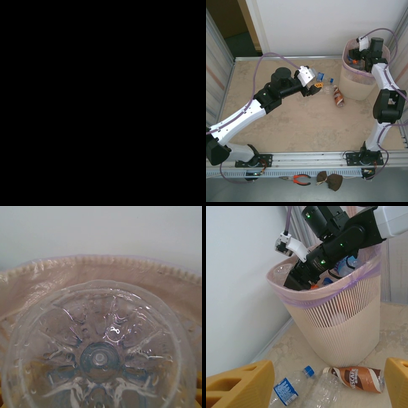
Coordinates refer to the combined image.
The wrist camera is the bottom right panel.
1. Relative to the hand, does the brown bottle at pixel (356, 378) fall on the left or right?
right
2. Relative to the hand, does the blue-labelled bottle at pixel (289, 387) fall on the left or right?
left
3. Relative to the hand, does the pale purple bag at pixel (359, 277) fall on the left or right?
right
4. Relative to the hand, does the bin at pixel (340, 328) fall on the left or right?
right
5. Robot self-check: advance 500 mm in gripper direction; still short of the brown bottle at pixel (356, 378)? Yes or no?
no
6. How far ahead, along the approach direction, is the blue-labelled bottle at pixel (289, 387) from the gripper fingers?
about 22.4 cm
